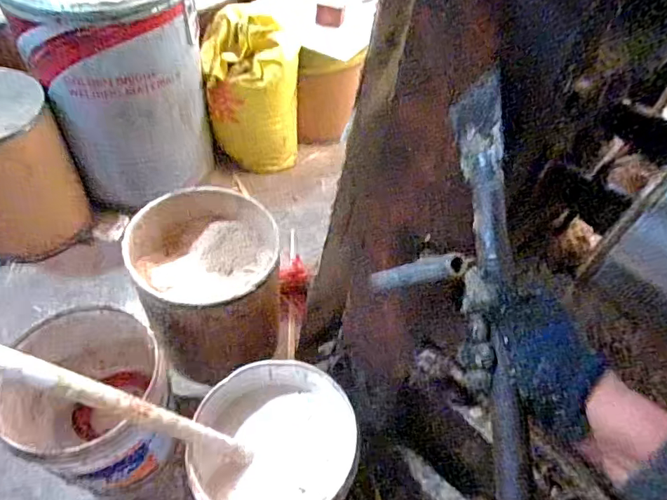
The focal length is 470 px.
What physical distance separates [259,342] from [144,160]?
0.688 meters

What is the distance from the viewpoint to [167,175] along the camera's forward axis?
1491mm

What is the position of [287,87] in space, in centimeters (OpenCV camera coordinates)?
(-14.9, -53.2, 153.0)

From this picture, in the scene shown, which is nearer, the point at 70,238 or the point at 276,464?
the point at 276,464

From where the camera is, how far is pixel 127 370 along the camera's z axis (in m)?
1.109

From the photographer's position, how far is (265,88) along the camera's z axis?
1.412m

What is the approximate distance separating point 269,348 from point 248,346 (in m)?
0.210

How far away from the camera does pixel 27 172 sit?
1292 mm

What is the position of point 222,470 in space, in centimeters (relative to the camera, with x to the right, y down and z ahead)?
(-20.5, 40.7, 85.9)

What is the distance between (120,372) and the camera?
1100 mm

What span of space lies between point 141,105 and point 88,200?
361 mm

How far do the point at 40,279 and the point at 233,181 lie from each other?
687 mm

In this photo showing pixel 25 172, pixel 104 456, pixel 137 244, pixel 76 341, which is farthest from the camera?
pixel 25 172

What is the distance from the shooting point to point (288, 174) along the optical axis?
170.8 cm

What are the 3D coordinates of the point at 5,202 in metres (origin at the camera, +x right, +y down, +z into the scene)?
(-0.912, -0.133, 1.295)

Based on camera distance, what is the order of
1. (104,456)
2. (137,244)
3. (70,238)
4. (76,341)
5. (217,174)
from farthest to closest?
(217,174), (70,238), (137,244), (76,341), (104,456)

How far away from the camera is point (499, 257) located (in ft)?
1.247

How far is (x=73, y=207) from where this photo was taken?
4.668 ft

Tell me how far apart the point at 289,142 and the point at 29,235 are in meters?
0.865

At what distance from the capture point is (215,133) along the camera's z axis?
1.605 meters

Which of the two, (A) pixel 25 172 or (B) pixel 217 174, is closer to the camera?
(A) pixel 25 172

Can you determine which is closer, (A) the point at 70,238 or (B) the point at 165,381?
(B) the point at 165,381

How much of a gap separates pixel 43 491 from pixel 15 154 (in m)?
0.844
